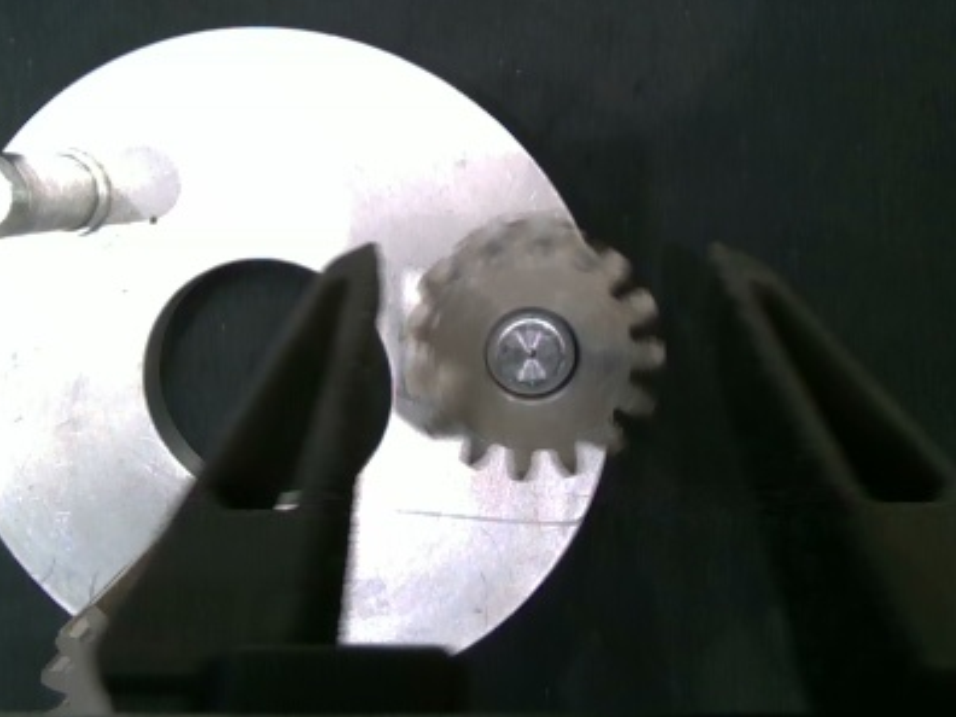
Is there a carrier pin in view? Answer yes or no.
Yes
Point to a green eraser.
Not in the image
